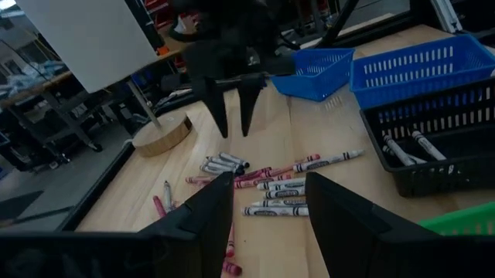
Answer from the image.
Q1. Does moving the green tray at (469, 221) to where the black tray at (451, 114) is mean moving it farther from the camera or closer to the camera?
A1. farther

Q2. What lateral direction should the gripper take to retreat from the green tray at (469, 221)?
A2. left

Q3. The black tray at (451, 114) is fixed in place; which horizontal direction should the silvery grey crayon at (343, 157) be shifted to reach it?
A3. right

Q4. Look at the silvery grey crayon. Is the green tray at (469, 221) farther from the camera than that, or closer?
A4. closer

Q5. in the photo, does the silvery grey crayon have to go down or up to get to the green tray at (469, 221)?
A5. down

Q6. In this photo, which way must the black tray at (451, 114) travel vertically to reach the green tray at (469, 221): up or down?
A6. down

